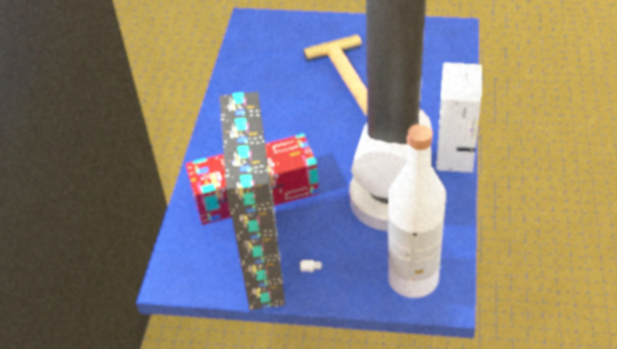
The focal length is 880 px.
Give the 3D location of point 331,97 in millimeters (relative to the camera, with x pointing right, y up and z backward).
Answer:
(43, 142, -1611)

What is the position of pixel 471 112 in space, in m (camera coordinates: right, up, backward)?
(0.255, 0.097, -1.364)

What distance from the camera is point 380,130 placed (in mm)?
1266

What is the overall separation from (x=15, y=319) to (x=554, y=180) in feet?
5.123

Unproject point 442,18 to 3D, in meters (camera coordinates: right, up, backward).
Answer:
(0.269, 0.313, -1.757)

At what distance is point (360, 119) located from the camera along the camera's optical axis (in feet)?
5.136

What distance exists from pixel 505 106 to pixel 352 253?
1.491m

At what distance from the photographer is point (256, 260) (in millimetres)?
1210

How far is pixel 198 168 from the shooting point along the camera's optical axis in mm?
1398

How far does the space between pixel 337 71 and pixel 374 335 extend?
782mm

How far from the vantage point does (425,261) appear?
48.50 inches

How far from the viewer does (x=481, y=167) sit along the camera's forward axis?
2.531m

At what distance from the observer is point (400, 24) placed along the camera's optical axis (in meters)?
1.123

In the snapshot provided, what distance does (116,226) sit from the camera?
196.2cm

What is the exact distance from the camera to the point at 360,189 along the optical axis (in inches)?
55.12
